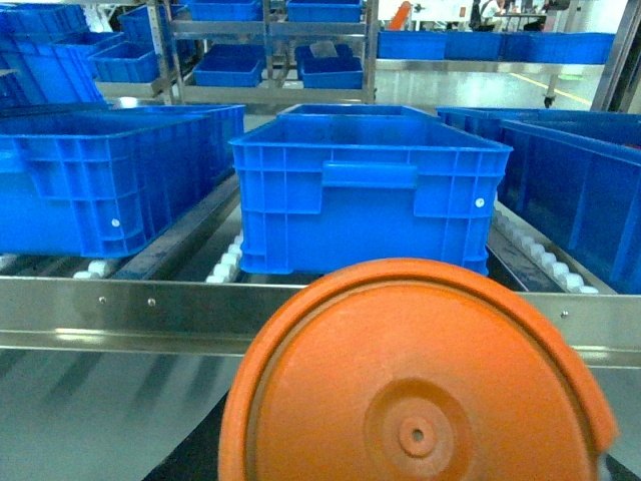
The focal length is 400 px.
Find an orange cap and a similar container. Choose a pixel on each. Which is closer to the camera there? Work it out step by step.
Orange cap: pixel (404, 368), depth ≈ 8.9 cm
Similar container: pixel (342, 190), depth ≈ 45.6 cm
Comparison: 8.9 < 45.6
Answer: orange cap
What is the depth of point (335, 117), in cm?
83.2
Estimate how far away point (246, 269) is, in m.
0.500
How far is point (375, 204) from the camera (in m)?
0.462
